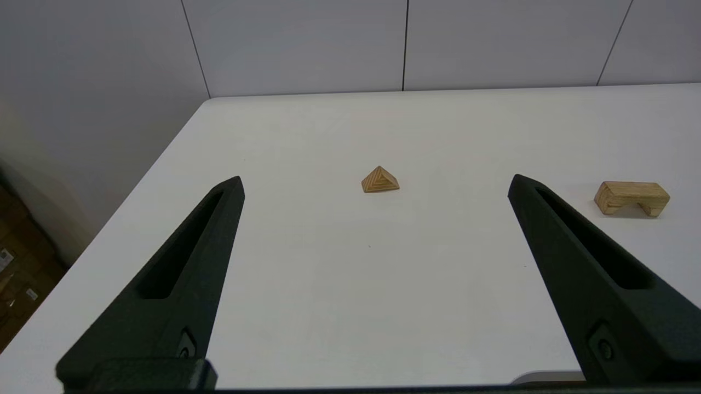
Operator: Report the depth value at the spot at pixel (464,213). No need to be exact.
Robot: 0.43 m
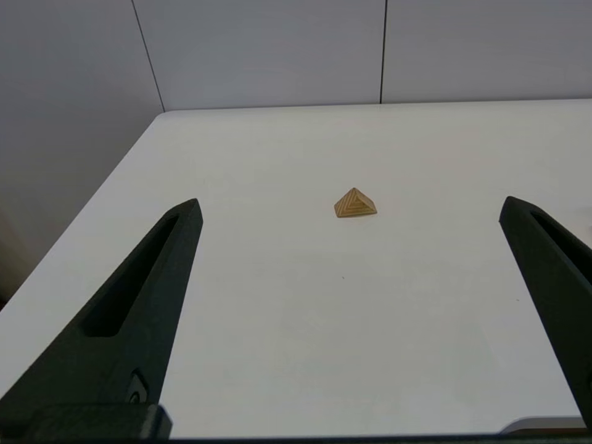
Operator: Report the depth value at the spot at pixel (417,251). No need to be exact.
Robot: 0.41 m
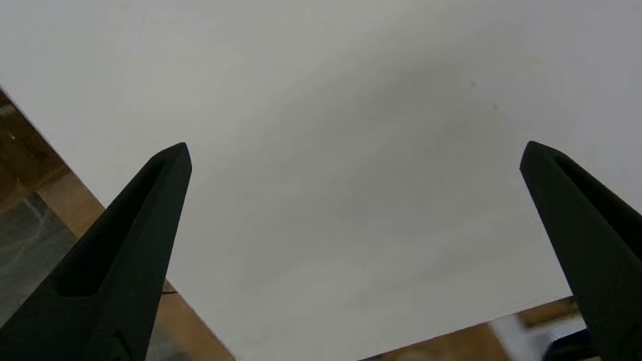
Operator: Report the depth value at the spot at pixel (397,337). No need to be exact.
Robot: 0.39 m
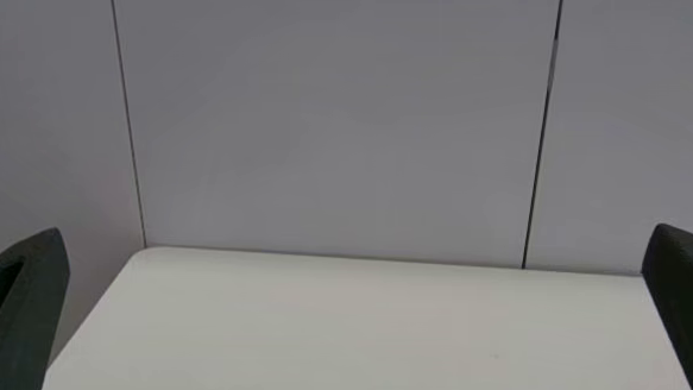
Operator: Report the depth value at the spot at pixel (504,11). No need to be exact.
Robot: 0.67 m
